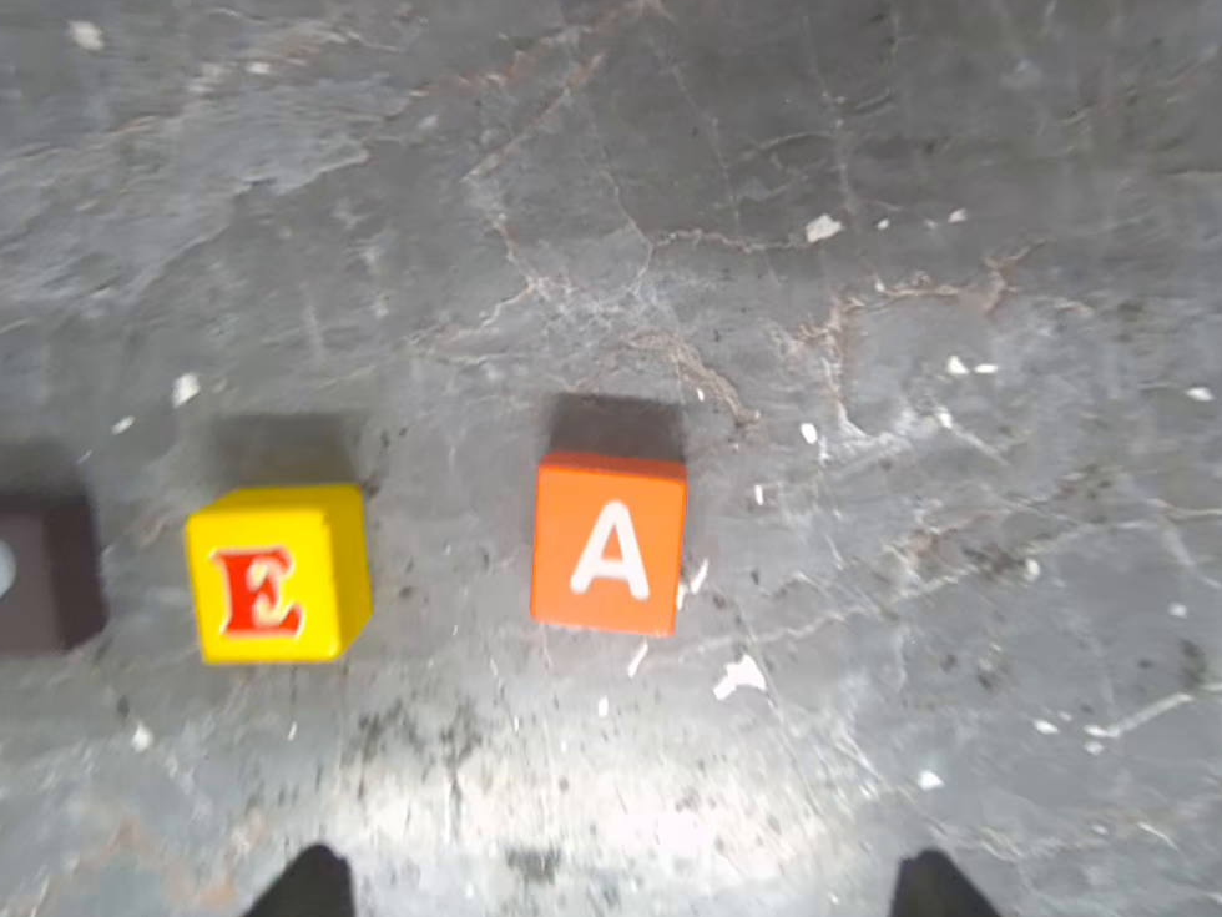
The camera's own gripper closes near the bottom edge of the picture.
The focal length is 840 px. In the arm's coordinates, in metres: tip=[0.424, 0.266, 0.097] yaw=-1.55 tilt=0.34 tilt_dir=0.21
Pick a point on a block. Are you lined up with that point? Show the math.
Block: at (607, 502)
Spot straight below the gripper: (665, 629)
Gap right in the picture ≈ -0.011 m
Gap up in the picture ≈ 0.024 m
Picture right, in the arm's axes = (cos(yaw), sin(yaw)) = (cos(-1.55), sin(-1.55)) = (0.021, -1.000)
Picture up, in the arm's axes = (-sin(yaw), cos(yaw)) = (1.000, 0.021)
Move = gap right · picture right + gap up · picture up = -0.011 · (0.021, -1.000) + 0.024 · (1.000, 0.021) = (0.024, 0.012) m
Target = tip + move = (0.424, 0.266) + (0.024, 0.012) = (0.448, 0.278) m
Length of the move = √(0.024² + 0.012²) = 0.027 m
Lined up (within 0.02 m)? 0.027 ≥ 0.02, so no
